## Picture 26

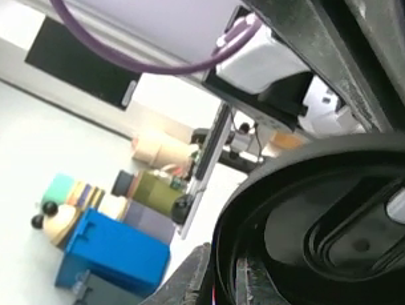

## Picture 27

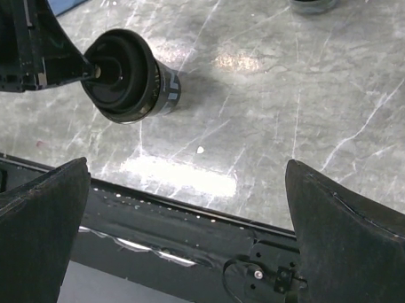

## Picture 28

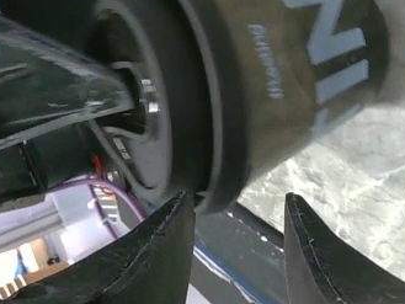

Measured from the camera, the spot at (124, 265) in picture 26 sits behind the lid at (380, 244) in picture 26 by 232 cm.
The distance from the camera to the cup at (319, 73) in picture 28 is 17 cm.
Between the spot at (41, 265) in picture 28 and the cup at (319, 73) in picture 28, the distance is 103 cm.
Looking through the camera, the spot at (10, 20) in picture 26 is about 319 cm away.
